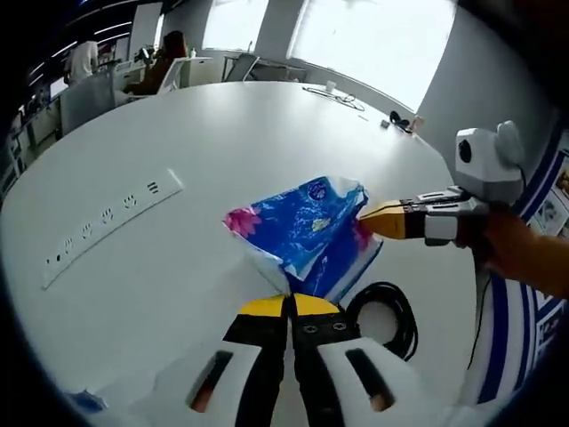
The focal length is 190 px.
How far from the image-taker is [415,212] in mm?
134

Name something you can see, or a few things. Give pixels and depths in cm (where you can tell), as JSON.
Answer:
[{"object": "round white table", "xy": [222, 133], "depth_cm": 35.3}, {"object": "coiled black cable", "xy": [382, 316]}, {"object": "small blue packet", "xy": [84, 400]}, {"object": "white power strip", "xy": [107, 220]}, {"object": "blue plastic bag", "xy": [307, 236], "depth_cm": 14.2}]

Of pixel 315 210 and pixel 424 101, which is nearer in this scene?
pixel 315 210

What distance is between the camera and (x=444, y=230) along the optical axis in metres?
0.118

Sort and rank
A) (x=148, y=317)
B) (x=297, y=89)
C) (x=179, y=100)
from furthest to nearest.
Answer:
(x=297, y=89) → (x=179, y=100) → (x=148, y=317)

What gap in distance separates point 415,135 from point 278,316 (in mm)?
1562

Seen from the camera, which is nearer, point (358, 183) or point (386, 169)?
point (358, 183)

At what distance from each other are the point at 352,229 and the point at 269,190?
0.148m

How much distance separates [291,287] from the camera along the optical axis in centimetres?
11.7

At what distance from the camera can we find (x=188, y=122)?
36.4cm

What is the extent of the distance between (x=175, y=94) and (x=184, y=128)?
35.1cm

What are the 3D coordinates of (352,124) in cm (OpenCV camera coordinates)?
(24.6, -33.8, 64.4)

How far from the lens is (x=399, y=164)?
515mm

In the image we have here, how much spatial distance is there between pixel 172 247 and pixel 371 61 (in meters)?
2.291

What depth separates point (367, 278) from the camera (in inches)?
8.28

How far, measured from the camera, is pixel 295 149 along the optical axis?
378 millimetres

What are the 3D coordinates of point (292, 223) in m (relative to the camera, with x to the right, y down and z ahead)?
(0.002, 0.009, 0.151)

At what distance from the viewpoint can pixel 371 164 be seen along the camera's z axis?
434mm
